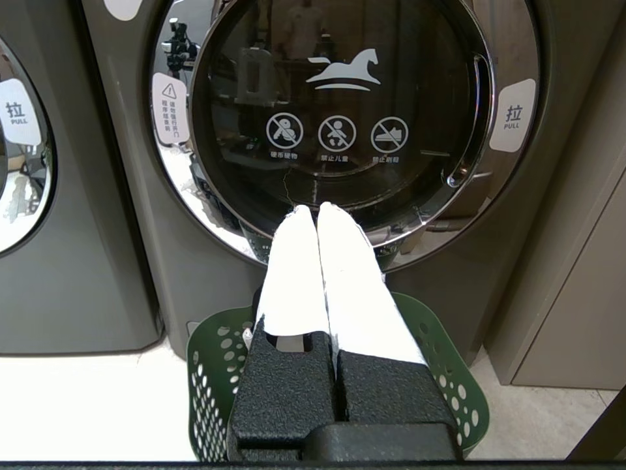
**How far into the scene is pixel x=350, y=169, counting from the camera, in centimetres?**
63.0

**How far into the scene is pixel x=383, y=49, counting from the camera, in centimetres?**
54.0

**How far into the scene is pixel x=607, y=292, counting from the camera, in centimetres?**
75.5

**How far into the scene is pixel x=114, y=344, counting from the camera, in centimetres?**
90.4

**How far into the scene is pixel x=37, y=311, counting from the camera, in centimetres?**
82.3

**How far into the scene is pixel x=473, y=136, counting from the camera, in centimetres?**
61.2

